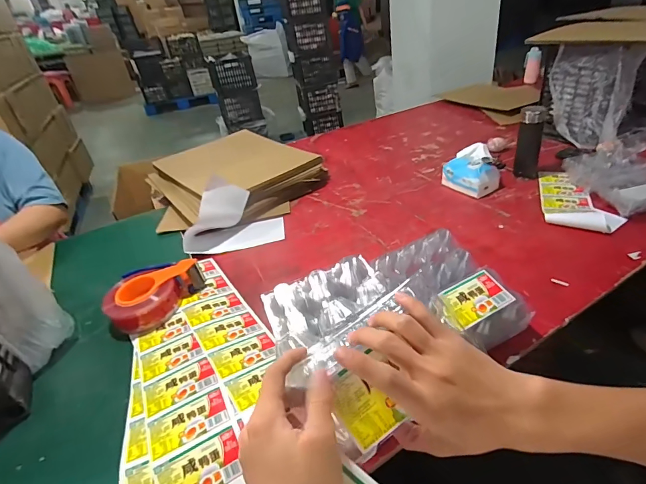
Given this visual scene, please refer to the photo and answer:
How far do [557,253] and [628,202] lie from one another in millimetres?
265

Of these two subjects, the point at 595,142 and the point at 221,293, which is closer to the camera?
the point at 221,293

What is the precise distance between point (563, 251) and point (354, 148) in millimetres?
882

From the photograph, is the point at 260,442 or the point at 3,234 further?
the point at 3,234

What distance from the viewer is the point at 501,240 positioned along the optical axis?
82.5 cm

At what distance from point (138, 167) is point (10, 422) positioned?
1.287 meters

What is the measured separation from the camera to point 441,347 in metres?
0.293

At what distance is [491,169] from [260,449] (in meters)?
0.964

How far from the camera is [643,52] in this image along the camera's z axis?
1018mm

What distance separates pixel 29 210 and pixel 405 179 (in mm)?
1023

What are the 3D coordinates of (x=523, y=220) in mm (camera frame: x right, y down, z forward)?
(484, -53, 870)

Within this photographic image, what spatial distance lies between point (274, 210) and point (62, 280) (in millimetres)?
528

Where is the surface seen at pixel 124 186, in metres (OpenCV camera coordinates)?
(-0.817, -0.231, 1.689)

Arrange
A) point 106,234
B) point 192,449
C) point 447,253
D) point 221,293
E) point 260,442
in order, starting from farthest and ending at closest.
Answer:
point 106,234 > point 221,293 > point 447,253 > point 192,449 > point 260,442

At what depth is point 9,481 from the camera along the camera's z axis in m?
0.564

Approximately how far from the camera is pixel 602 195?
88.3cm

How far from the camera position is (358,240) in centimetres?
91.5

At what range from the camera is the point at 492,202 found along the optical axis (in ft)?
3.186

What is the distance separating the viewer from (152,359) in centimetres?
69.3

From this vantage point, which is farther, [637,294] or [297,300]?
[637,294]

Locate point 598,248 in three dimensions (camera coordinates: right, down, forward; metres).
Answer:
(0.599, 0.014, 0.770)

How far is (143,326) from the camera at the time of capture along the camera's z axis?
763 millimetres

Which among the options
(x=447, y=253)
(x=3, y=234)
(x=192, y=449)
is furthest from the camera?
(x=3, y=234)
